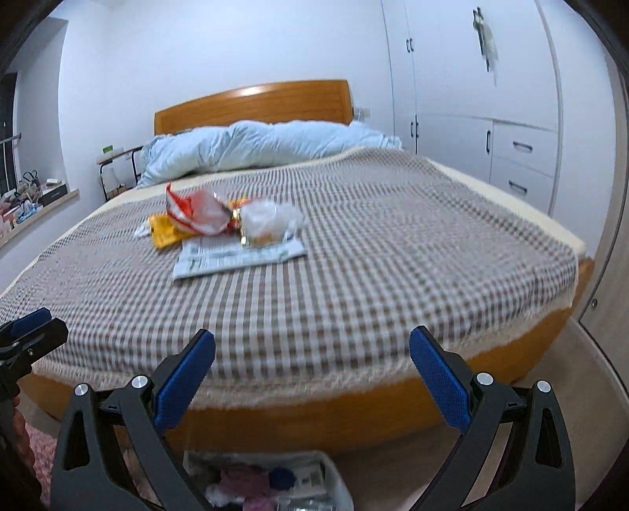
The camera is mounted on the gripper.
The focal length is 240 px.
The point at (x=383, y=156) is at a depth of 81.4 cm.
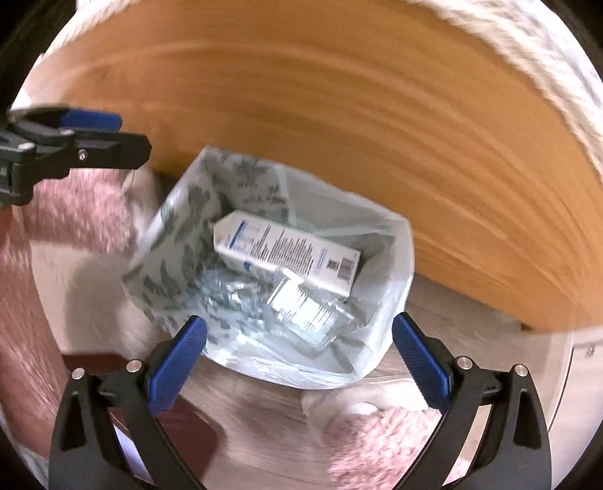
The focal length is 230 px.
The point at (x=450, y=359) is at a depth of 6.6 cm.
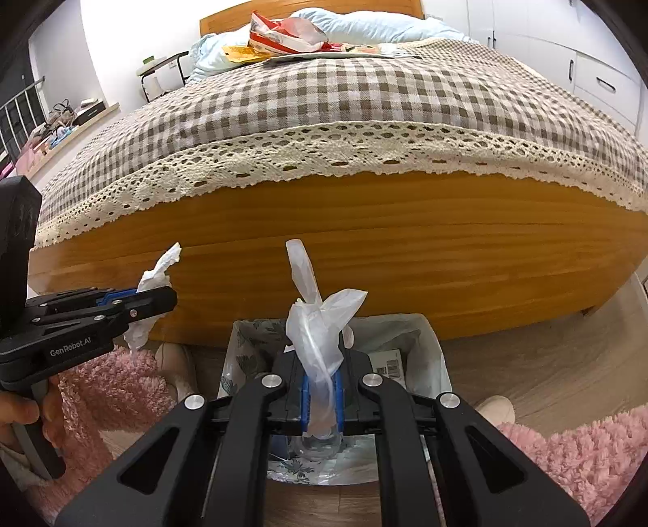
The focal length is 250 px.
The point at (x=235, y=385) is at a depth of 28.7 cm.
